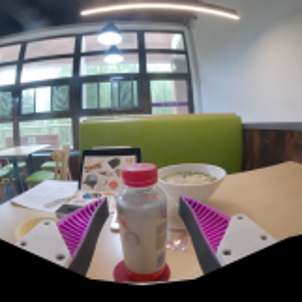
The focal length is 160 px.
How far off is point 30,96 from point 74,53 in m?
1.227

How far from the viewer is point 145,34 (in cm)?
265.1

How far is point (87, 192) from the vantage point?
0.645m

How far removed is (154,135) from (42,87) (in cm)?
270.6

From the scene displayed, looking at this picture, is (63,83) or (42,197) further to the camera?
(63,83)

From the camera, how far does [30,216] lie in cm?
38.3

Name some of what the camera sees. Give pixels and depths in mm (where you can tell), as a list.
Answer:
- white paper (45, 196): 572 mm
- red cap (141, 173)
- pale table (289, 196)
- clear plastic bottle (141, 222)
- long ceiling light (158, 6)
- white bowl (192, 173)

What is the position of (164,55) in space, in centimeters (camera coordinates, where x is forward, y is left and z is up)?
(278.2, -27.4, 183.8)

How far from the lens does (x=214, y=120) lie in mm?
1281

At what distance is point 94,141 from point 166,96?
201.8 cm

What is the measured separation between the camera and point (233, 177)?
638 millimetres

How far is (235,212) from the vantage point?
0.367 meters

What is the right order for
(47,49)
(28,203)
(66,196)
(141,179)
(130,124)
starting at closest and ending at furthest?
(141,179) → (28,203) → (66,196) → (130,124) → (47,49)

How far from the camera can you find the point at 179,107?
2.978m

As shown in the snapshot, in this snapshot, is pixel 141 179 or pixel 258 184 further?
pixel 258 184

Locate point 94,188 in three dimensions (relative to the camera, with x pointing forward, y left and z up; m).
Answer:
(0.684, 0.246, -0.170)

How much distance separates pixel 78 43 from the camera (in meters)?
2.457

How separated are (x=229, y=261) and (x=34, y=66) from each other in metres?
3.721
